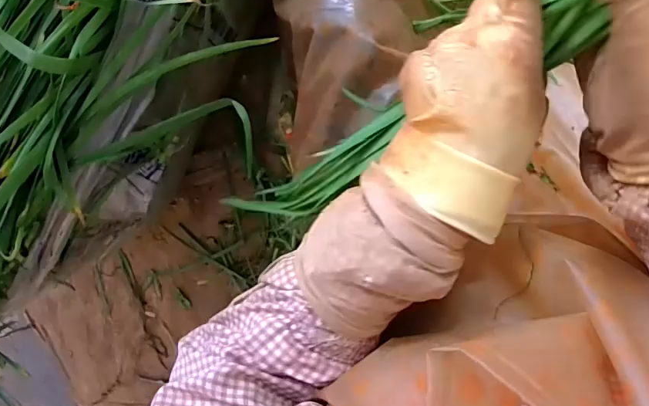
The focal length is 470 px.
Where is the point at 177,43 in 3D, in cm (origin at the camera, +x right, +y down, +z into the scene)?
(-14.3, -13.9, 40.8)

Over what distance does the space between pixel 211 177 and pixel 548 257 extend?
0.563 m

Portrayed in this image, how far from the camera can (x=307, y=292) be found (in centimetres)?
27.6

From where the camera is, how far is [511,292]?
10.85 inches

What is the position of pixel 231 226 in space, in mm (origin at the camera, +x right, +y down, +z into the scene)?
(-145, 38, 723)

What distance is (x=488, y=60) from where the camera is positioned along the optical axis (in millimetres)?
217

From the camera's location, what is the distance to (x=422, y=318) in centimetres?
31.2

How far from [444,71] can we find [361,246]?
0.331 feet

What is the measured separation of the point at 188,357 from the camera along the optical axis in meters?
0.302

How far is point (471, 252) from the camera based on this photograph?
0.299m

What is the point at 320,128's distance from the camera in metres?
0.406

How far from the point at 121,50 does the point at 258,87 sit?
35.7 centimetres

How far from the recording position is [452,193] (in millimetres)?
237

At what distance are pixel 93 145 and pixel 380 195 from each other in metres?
0.246

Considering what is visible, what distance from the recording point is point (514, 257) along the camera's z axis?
272 mm

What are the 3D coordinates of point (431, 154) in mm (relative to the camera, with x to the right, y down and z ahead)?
(55, -25, 240)
